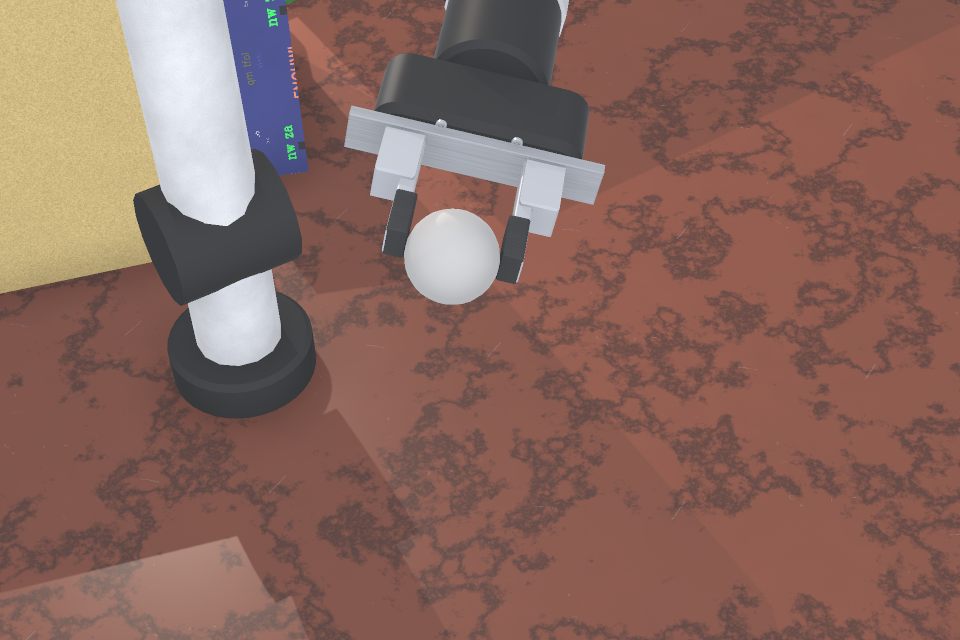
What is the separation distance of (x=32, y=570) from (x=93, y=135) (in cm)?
30.5

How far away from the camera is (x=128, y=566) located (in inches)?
39.36

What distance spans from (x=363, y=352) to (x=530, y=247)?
16.2cm

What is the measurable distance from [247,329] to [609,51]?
477 millimetres

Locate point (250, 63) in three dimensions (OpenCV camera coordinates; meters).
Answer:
(-0.172, -0.193, 1.174)

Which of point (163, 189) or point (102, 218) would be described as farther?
point (102, 218)

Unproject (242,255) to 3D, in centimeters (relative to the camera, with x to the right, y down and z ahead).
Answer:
(-15.0, -4.1, 99.0)

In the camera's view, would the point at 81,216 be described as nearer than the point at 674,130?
Yes

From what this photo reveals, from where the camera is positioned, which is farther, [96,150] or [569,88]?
[569,88]

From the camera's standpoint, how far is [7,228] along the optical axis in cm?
113.2

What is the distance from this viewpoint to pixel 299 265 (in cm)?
118.6

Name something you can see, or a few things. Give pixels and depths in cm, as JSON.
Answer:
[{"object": "ball", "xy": [452, 256], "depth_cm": 62.8}]

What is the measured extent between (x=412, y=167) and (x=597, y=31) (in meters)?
0.753

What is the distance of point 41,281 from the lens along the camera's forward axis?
1.175 meters

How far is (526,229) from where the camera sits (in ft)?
2.147

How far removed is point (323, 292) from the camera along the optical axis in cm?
116.6

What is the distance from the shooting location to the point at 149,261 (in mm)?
1191

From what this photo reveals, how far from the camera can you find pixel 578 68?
1.345m
